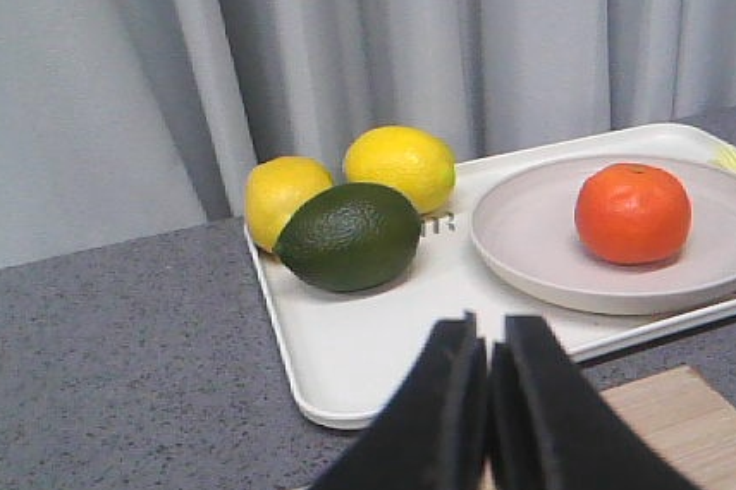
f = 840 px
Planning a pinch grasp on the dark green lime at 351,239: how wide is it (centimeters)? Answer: Approx. 7.5 cm.
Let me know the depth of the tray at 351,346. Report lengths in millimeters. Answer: Approx. 468 mm.
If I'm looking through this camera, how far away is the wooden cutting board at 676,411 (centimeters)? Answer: Approx. 38.5 cm.
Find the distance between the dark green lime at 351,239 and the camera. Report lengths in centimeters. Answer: Approx. 48.6 cm.
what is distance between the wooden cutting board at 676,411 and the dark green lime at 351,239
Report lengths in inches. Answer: Approx. 8.1 in.
